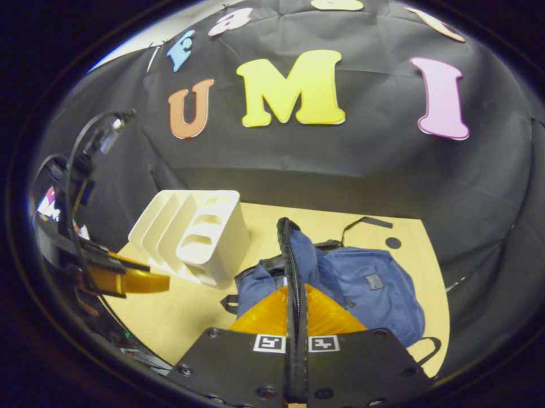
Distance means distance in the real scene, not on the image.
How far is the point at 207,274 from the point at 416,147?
2.306 ft

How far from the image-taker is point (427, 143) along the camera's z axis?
0.385m

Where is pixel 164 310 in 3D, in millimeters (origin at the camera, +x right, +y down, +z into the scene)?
(-335, 336, 394)

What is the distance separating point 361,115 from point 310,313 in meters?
0.563

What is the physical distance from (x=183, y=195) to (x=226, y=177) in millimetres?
265

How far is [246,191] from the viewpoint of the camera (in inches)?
32.21

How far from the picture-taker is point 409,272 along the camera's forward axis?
1.221ft

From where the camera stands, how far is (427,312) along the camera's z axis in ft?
0.804

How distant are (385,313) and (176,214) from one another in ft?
1.996

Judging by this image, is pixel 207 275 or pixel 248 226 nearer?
pixel 207 275

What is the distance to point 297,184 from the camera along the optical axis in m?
0.683

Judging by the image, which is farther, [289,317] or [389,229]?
[389,229]

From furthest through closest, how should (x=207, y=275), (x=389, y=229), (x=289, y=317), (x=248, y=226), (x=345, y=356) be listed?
(x=248, y=226) → (x=389, y=229) → (x=207, y=275) → (x=289, y=317) → (x=345, y=356)

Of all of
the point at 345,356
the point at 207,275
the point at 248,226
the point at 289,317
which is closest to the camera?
the point at 345,356

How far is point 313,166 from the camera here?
2.007ft

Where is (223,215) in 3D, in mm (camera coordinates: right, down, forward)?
(-123, 29, 465)

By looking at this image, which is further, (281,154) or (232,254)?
(281,154)

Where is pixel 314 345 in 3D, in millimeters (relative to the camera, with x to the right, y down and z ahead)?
(15, 66, 54)

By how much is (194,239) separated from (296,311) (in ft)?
1.377

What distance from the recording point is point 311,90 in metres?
0.468

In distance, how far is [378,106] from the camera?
1.329ft

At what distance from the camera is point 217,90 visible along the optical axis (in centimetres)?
60.0

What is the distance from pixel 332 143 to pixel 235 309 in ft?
1.973
